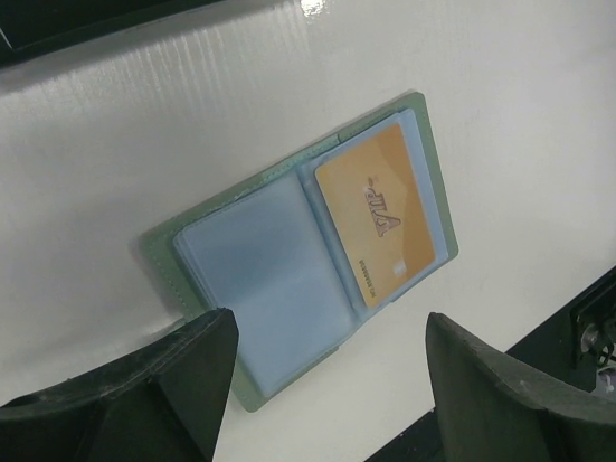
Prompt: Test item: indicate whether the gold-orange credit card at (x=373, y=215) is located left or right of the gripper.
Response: right

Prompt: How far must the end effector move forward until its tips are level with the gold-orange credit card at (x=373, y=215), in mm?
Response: 83

